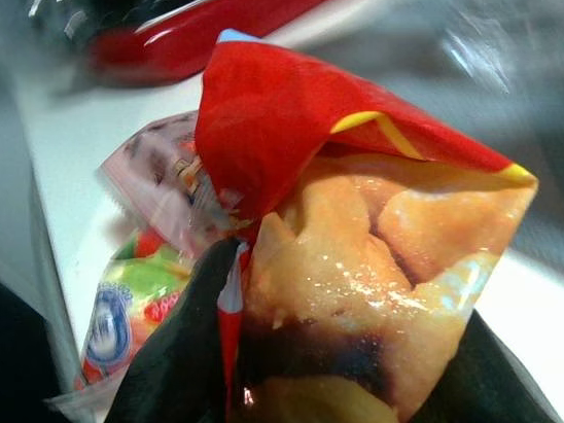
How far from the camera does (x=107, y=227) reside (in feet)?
0.706

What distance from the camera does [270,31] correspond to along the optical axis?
1.078ft

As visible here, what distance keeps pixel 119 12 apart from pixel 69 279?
20.3 cm

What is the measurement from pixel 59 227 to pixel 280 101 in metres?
0.204

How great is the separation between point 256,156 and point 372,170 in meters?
0.020

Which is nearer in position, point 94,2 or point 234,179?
point 234,179

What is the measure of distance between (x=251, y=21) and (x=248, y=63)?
0.855 feet

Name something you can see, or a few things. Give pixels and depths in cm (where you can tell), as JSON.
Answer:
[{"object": "snack bag", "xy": [360, 257], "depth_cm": 6.0}, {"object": "packet", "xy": [129, 309]}]

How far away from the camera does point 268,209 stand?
0.071m

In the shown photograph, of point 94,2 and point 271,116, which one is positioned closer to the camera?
point 271,116

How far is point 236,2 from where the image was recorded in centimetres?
30.3

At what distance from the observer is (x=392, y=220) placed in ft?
0.204

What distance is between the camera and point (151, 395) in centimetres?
5.6

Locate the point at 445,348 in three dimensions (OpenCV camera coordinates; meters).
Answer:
(0.022, 0.019, 0.056)

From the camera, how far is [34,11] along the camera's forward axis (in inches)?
11.22

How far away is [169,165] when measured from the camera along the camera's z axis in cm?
14.0

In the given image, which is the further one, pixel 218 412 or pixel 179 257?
pixel 179 257

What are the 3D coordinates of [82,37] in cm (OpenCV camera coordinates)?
(-13.9, -12.1, 29.5)
